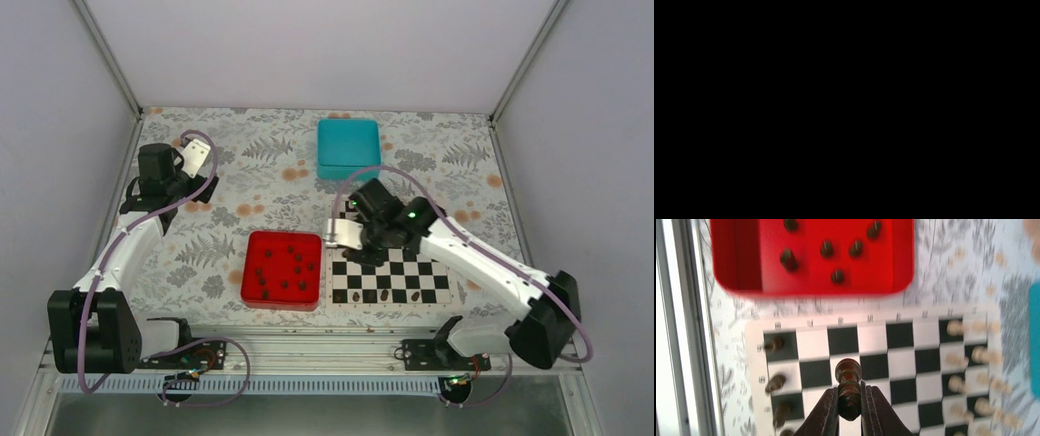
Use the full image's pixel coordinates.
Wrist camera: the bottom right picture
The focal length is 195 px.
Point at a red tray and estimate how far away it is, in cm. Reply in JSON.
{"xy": [746, 264], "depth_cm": 21.8}
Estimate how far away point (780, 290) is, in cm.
22.5
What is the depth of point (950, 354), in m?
0.264
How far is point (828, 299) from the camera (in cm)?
23.6
